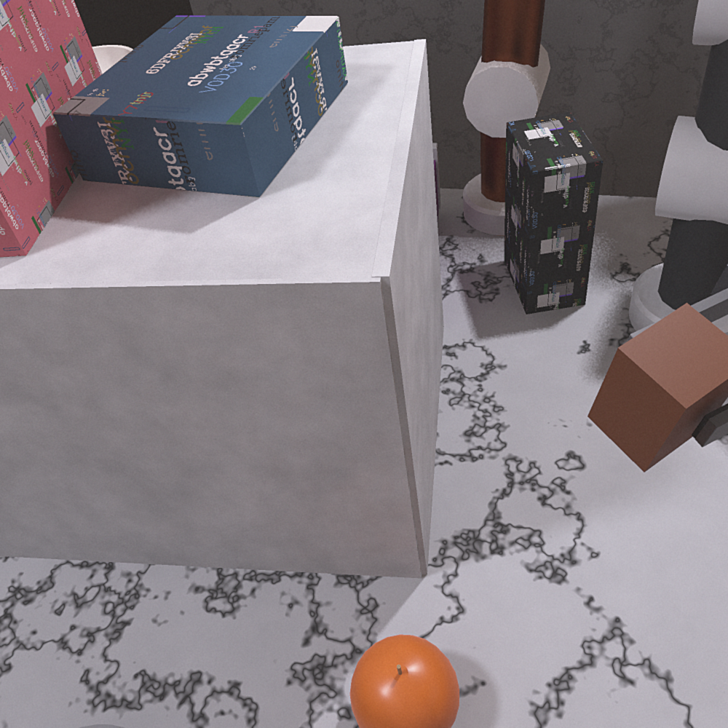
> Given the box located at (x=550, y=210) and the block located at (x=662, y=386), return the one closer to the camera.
The block
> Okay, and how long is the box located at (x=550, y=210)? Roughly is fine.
19 cm
